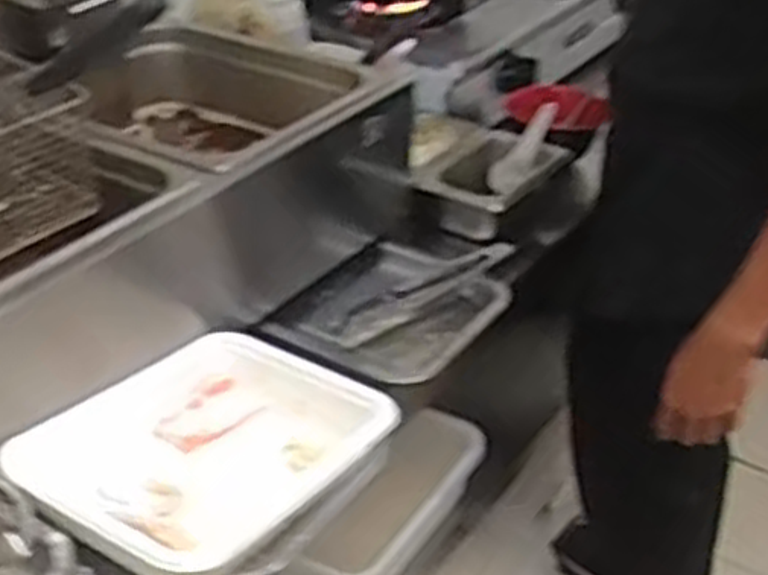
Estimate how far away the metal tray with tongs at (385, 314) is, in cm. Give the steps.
Edge pixels: (256, 326), (486, 329)
True size ≈ 22.4 cm
Apparent size = √((486 - 256)² + (329 - 326)²) = 230 px
Focal length ≈ 1060 px
Distance = focal length · true size / apparent size = 1060 · 22.4 / 230 = 103.2 cm
